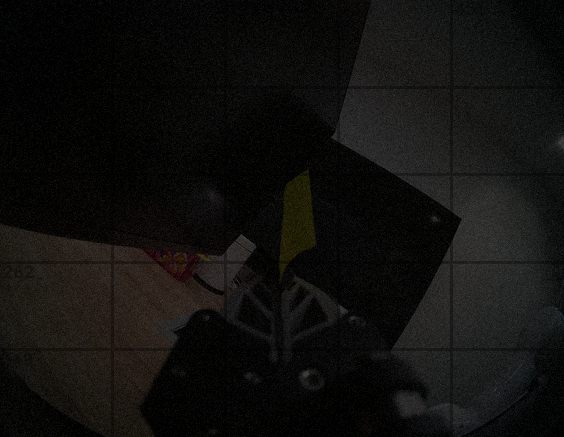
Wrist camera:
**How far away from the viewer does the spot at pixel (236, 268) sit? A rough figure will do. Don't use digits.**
Thirty-seven inches.

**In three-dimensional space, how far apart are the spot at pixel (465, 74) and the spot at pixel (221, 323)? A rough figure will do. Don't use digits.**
Eighty-seven inches.

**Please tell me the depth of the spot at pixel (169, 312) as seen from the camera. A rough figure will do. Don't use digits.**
Twenty-one inches.

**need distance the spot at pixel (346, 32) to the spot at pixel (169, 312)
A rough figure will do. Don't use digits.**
Twenty-six inches.

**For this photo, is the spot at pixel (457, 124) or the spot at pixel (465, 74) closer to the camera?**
The spot at pixel (465, 74).

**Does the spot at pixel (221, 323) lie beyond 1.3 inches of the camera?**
Yes.

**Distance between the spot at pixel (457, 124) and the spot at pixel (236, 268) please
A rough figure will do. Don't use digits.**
Seventy-nine inches.

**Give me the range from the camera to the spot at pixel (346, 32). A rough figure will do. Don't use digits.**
Eight inches.

